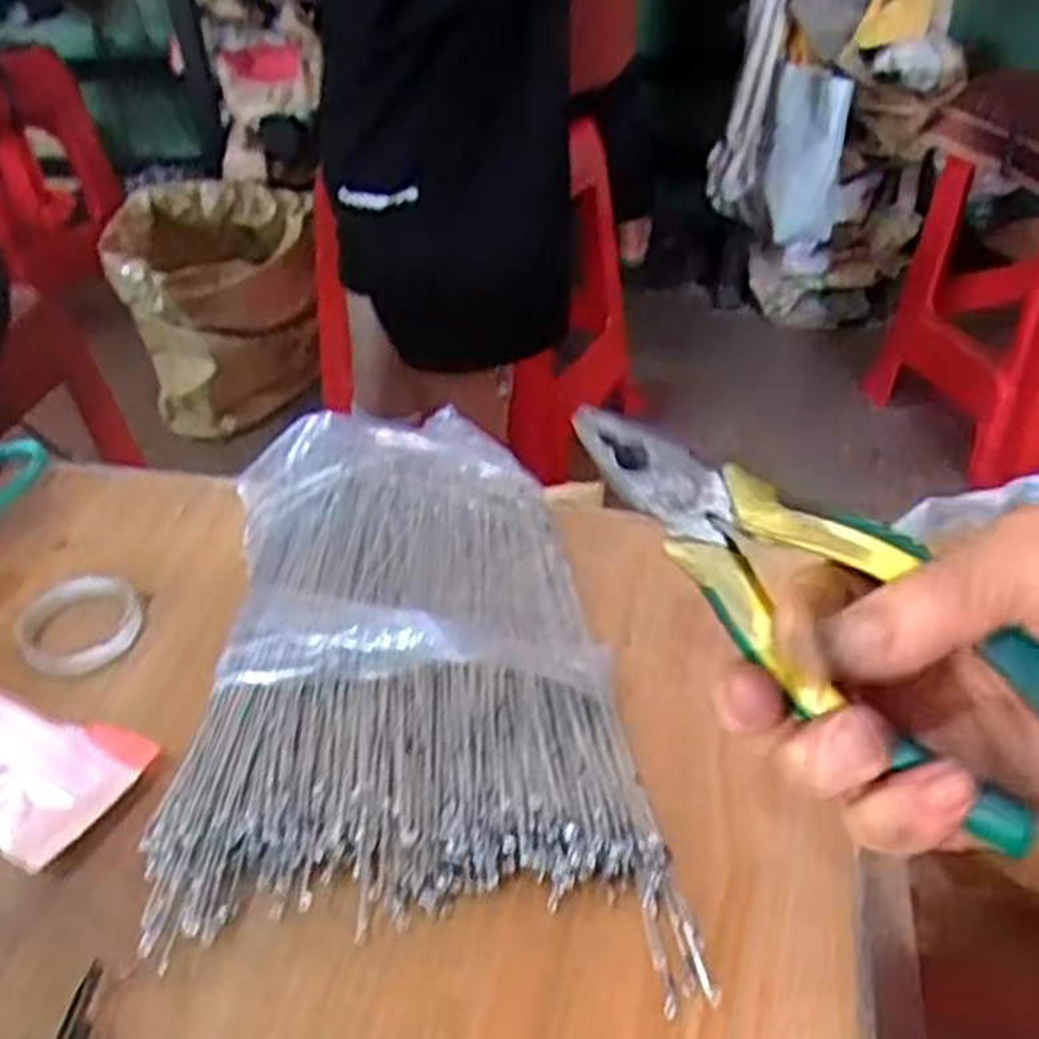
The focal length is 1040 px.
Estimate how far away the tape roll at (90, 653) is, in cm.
41.0
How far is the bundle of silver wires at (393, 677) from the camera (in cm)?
37.2
